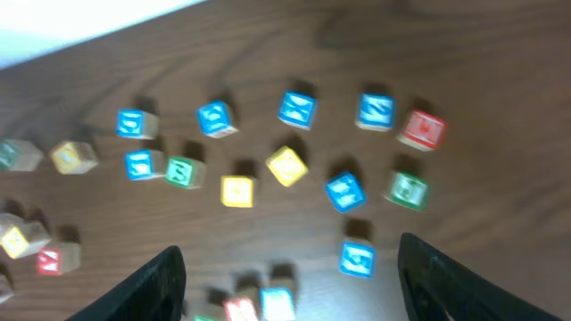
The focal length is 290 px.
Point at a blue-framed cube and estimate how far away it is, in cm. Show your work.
Pixel: (215, 115)
Edge pixels: (200, 125), (231, 114)
Apparent size = √((231 - 200)² + (125 - 114)²) = 33 px
Real size ≈ 3.7 cm
Distance = focal length · real size / apparent size = 290 · 3.7 / 33 = 32.5 cm
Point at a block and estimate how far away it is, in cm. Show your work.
Pixel: (286, 165)
Edge pixels: (276, 153), (297, 180)
Apparent size = √((297 - 276)² + (180 - 153)²) = 34 px
Real size ≈ 3.6 cm
Distance = focal length · real size / apparent size = 290 · 3.6 / 34 = 30.7 cm
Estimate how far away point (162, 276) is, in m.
0.080
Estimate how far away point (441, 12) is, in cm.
31.4
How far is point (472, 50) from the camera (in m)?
0.308
